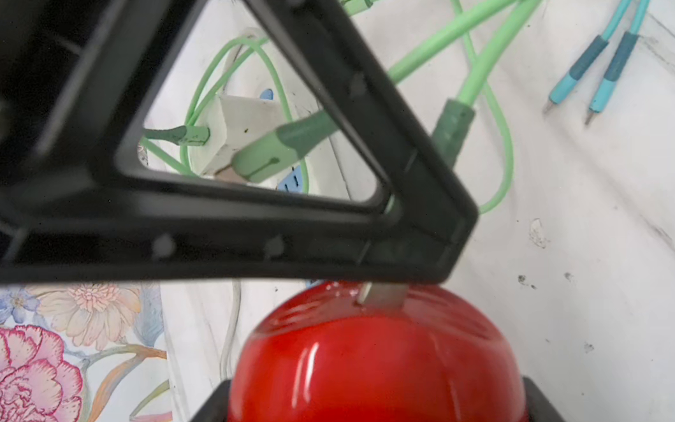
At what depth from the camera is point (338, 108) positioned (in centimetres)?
6.1

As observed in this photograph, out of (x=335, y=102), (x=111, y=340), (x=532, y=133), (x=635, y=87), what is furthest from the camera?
(x=111, y=340)

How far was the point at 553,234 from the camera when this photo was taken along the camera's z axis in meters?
0.198

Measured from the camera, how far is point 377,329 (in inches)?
2.83

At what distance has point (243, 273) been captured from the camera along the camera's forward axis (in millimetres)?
67

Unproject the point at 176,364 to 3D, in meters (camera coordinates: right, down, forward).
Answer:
(-0.192, 0.171, 0.570)

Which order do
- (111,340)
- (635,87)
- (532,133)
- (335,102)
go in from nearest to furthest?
1. (335,102)
2. (635,87)
3. (532,133)
4. (111,340)

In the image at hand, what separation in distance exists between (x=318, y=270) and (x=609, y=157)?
0.163 meters

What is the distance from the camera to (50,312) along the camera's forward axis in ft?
1.844

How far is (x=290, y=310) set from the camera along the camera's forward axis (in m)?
0.081

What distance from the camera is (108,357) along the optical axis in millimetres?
594

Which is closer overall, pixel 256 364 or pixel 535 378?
pixel 256 364

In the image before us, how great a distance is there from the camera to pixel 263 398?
7.4 cm

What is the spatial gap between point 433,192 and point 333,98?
23 mm

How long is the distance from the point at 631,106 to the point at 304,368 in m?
0.172

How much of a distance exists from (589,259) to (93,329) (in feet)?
1.925

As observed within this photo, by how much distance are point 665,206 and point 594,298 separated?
49 millimetres

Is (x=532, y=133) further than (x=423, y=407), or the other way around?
(x=532, y=133)

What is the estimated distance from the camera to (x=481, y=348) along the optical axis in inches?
2.93

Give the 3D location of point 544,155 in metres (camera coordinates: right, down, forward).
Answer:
(0.100, -0.025, 0.196)

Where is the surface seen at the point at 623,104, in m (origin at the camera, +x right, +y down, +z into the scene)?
(0.122, -0.042, 0.168)

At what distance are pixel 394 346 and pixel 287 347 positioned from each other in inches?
0.70
